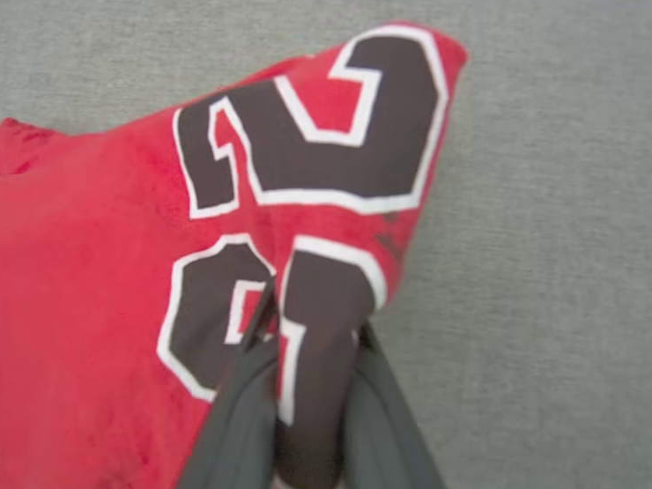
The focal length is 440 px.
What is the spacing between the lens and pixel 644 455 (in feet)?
0.533

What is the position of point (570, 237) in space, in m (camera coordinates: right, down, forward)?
(0.098, -0.003, 0.177)

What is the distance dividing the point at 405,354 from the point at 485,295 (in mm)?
40

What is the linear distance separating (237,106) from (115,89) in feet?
0.461

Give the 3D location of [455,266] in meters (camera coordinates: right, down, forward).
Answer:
(0.052, 0.009, 0.178)

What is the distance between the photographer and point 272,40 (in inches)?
8.06

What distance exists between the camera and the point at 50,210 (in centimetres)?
14.6

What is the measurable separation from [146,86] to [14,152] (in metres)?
0.066

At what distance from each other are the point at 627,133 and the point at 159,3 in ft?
0.737

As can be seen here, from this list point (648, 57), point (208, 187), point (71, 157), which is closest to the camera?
point (208, 187)

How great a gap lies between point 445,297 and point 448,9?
132mm

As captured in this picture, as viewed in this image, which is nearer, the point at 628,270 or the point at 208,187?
the point at 208,187

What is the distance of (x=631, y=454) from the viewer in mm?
163

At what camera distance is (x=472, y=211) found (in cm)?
18.1

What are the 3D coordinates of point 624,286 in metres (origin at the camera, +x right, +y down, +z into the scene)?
(0.117, 0.017, 0.172)

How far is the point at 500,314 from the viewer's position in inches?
6.85

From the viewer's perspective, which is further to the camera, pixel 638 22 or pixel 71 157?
pixel 638 22

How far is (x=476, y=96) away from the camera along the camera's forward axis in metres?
0.192

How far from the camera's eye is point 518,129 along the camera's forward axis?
0.614 ft

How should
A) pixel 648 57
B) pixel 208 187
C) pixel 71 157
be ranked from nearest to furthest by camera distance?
pixel 208 187, pixel 71 157, pixel 648 57

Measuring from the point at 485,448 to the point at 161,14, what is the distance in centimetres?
24.7

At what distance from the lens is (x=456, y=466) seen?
16.8 cm
